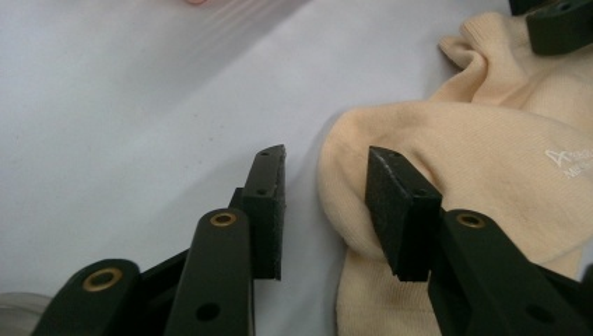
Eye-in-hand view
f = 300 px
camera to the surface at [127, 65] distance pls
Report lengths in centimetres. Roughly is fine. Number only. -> 12
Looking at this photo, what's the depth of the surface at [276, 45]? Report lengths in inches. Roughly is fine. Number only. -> 5
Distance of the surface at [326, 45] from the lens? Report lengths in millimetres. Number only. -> 139
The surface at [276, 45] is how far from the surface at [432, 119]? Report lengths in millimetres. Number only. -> 74
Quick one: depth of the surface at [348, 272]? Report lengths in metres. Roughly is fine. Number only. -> 0.10
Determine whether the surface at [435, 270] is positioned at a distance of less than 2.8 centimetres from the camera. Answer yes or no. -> No.
